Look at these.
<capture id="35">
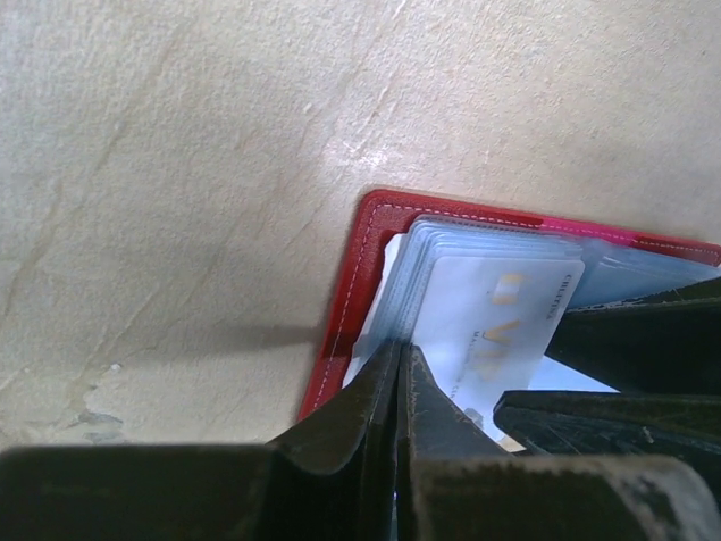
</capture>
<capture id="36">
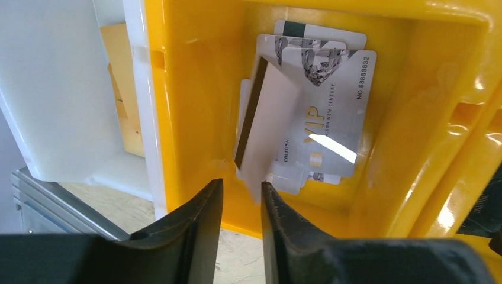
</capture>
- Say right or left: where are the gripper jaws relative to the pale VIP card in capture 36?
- left
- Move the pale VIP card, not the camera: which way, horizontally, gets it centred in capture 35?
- left
